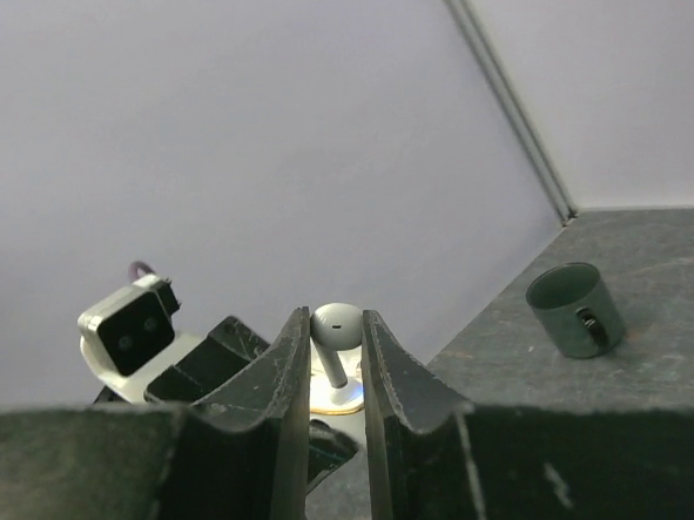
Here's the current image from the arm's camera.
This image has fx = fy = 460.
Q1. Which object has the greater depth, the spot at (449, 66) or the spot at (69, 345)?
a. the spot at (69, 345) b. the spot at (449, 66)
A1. b. the spot at (449, 66)

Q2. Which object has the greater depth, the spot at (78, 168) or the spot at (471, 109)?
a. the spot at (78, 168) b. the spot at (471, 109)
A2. b. the spot at (471, 109)

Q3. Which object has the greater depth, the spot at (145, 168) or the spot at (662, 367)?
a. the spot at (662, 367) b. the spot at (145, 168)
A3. b. the spot at (145, 168)

